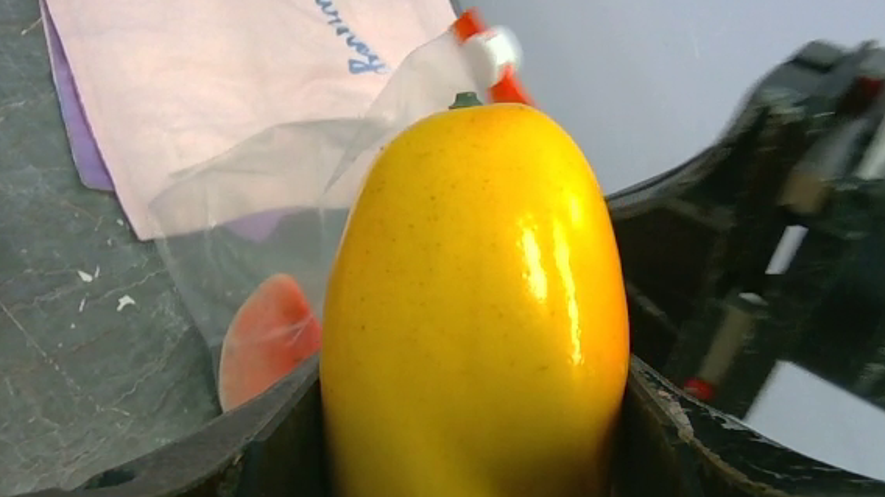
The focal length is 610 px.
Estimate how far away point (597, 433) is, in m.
0.099
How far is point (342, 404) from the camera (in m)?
0.099
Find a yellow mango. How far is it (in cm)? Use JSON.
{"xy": [474, 357], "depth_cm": 9.1}
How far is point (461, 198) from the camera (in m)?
0.093
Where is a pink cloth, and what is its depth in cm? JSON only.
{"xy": [214, 27], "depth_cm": 44.7}
